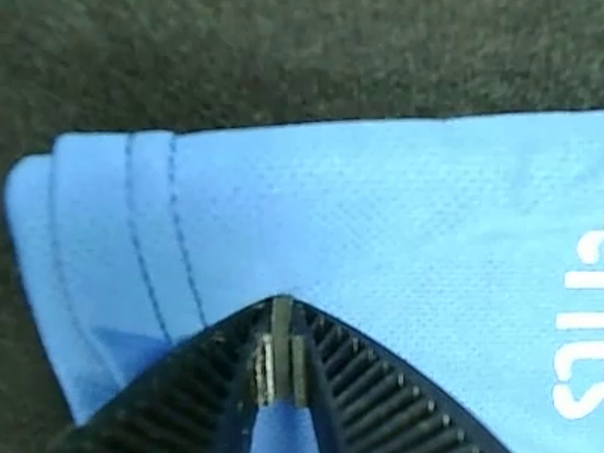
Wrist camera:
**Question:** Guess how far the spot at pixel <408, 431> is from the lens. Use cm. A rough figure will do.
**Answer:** Around 9 cm.

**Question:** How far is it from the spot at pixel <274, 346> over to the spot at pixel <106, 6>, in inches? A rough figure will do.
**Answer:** Just about 3 in.

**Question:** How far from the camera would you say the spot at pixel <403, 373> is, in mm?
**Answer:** It's about 105 mm away.

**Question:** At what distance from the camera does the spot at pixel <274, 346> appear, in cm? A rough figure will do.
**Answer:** Somewhere near 12 cm.

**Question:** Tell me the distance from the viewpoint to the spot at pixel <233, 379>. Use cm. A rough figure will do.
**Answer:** It's 11 cm away.

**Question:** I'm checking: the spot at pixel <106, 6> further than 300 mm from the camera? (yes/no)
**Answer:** no

